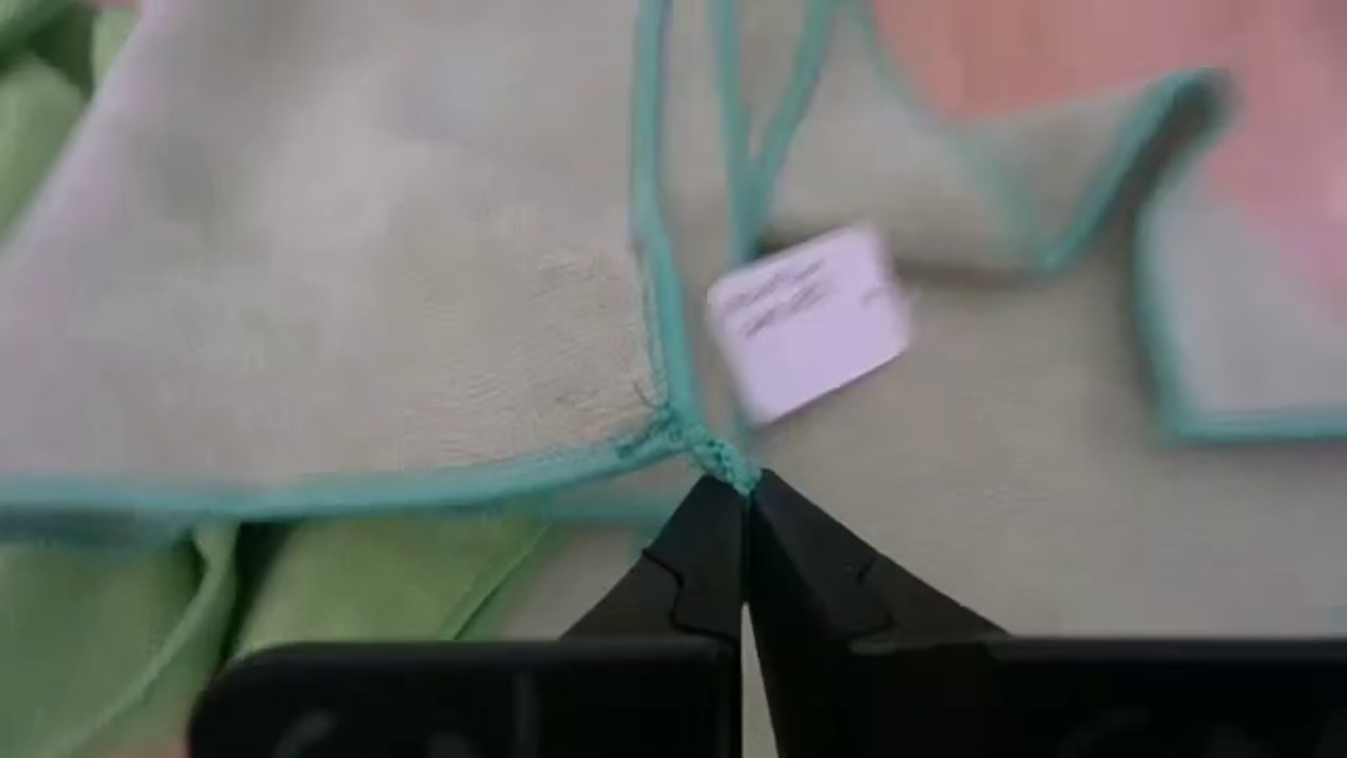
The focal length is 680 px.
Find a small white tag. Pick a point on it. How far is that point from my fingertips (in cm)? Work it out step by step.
Where the fingertips would meet: pixel (742, 504), depth ≈ 11.0 cm
Small white tag: pixel (807, 312), depth ≈ 17.1 cm
Ahead = object depth − fingertip depth = 17.1 − 11.0 = 6.1 cm
Right of the fingertips ≈ 2.2 cm
Down from the fingertips ≈ -3.7 cm
Straight-line distance = √(ahead² + right² + down²) = √(6.1² + 2.2² + (-3.7)²) = 7.5 cm
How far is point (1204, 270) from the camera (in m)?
0.164
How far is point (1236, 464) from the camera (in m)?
0.158
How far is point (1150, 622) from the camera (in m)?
0.148
